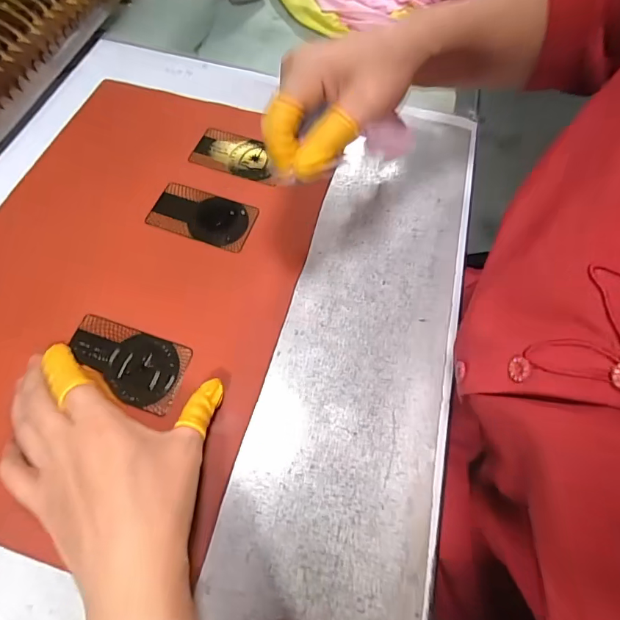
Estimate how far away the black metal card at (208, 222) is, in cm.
36.3
